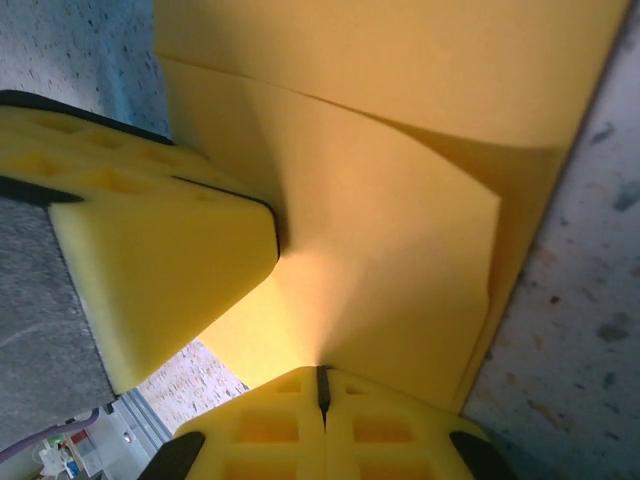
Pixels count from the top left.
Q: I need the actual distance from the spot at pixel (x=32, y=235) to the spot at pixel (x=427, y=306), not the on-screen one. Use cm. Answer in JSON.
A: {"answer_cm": 5.9}
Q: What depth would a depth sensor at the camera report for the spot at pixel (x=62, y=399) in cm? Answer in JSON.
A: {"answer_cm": 6.7}
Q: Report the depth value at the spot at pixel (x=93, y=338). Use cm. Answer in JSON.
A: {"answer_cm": 6.2}
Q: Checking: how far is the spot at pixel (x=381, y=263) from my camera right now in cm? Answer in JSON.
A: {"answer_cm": 6.8}
